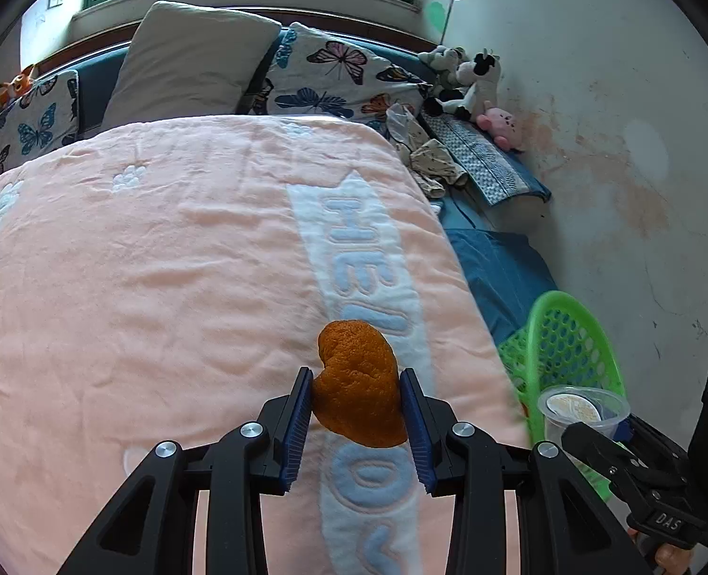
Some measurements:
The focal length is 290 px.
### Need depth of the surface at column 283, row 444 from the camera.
Roughly 7.1 cm.

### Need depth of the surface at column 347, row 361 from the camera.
Roughly 11.3 cm.

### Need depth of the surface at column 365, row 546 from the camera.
Roughly 12.3 cm.

